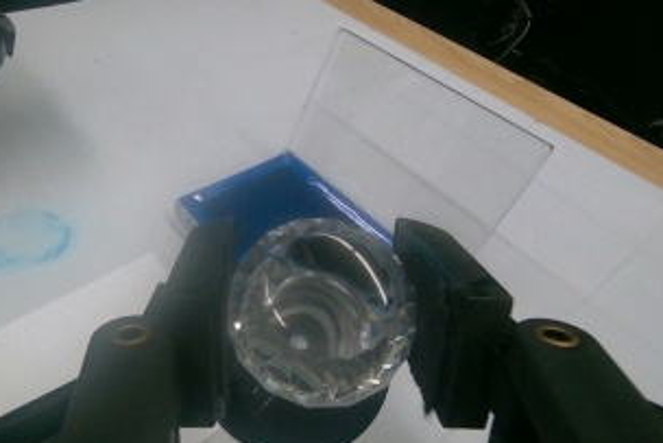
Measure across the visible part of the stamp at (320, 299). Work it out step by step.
True size ≈ 3.5 cm
Opposite edges: (320, 219), (320, 406)
Size in pixels = 406 - 219 = 187 px
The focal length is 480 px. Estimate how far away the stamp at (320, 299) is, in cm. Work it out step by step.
Distance = focal length × true size / size in pixels = 480 × 3.5 / 187 = 9.0 cm
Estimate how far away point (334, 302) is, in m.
0.089
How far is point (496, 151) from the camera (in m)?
0.232
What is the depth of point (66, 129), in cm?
33.8
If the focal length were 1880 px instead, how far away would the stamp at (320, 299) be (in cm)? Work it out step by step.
Distance = focal length × true size / size in pixels = 1880 × 3.5 / 187 = 35.2 cm
